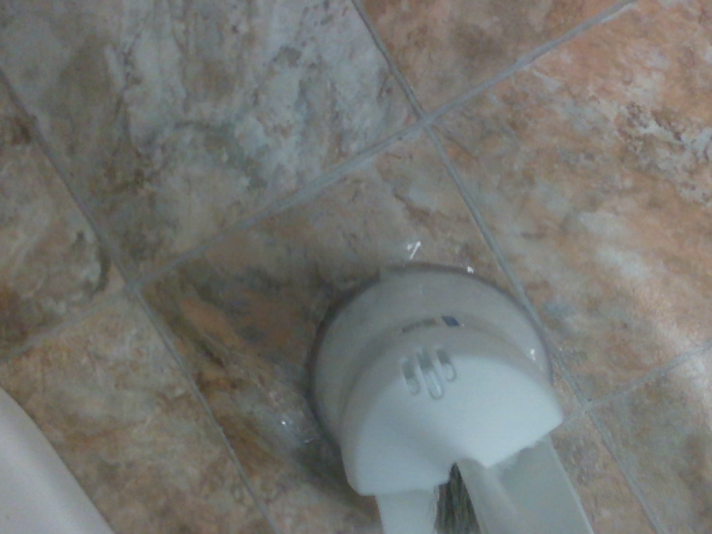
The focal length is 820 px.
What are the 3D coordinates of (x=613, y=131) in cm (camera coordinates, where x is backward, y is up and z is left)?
(-38.6, 6.3, -12.0)

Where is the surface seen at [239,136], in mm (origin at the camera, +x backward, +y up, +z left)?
(-381, 60, 53)

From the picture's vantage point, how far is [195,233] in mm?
383

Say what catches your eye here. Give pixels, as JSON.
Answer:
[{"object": "handle", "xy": [494, 508]}, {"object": "holder", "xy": [430, 375]}]

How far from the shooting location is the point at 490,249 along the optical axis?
1.272 ft

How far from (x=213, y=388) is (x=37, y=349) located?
82mm

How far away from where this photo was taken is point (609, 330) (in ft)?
1.282

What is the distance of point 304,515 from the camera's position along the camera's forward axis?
39.2cm

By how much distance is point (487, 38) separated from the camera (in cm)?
38.2

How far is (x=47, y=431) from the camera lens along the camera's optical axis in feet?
1.270

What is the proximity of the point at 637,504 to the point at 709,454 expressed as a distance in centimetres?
4.2

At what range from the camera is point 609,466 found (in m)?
0.394

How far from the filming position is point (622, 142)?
0.386m

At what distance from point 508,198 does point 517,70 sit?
59mm

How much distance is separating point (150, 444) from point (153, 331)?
2.09 inches
